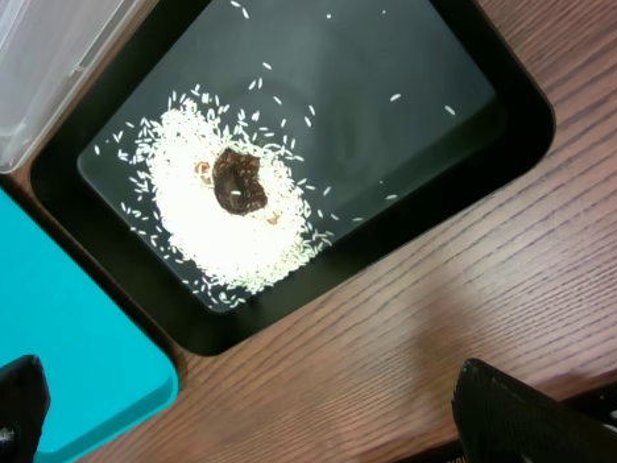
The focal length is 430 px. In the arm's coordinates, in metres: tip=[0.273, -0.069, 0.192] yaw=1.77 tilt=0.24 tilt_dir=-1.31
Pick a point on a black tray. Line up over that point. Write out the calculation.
Black tray: pixel (450, 173)
Going straight down, the gripper lands at: (325, 148)
Offset right in the image ≈ 0.075 m
Offset up in the image ≈ -0.009 m
Image right, in the arm's axes = (cos(yaw), sin(yaw)) = (cos(1.77), sin(1.77)) = (-0.198, 0.980)
Image up, in the arm's axes = (-sin(yaw), cos(yaw)) = (-0.980, -0.198)
Move = offset right · image right + offset up · image up = 0.075 · (-0.198, 0.980) + (-0.009) · (-0.980, -0.198) = (-0.006, 0.075) m
Goal = tip + move = (0.273, -0.069) + (-0.006, 0.075) = (0.267, 0.006) m
Distance to move = √((-0.006)² + 0.075²) = 0.075 m
Lined up to begin with (within 0.02 m)? 0.075 ≥ 0.02, so no
